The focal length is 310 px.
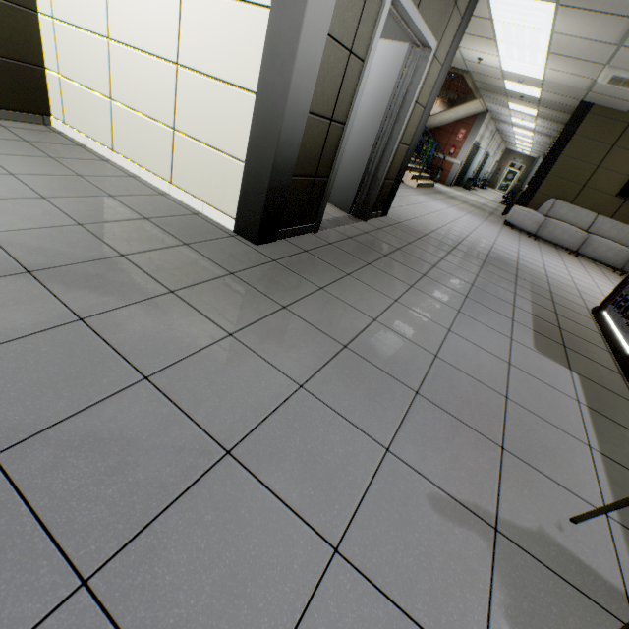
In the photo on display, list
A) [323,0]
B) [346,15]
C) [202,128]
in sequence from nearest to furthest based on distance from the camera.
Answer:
[323,0], [346,15], [202,128]

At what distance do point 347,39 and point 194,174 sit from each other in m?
1.72

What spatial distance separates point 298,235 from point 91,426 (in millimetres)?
2664

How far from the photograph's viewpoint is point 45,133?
370 cm

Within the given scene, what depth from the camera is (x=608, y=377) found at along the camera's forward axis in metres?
2.79

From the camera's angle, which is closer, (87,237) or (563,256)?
(87,237)

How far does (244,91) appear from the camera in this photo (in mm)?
2449

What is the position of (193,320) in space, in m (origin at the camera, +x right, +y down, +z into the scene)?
(-0.68, 0.04, 1.76)

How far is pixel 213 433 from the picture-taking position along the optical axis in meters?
1.25

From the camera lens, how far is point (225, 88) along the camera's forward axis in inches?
99.5

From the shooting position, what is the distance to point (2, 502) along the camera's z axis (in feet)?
2.92

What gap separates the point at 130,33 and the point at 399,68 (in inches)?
115

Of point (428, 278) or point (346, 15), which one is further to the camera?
point (428, 278)

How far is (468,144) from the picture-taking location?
568 inches

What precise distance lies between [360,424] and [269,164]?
6.79 ft

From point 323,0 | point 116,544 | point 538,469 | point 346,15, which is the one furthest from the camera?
point 346,15

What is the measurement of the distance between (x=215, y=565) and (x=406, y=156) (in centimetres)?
532

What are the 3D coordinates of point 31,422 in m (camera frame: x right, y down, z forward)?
(-0.97, 0.37, 1.08)

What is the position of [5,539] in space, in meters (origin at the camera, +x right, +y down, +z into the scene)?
(-0.82, 0.59, 0.83)

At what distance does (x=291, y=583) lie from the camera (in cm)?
93

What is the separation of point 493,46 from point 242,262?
791cm

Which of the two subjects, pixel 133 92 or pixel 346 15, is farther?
pixel 133 92

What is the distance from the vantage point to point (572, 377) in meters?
2.57
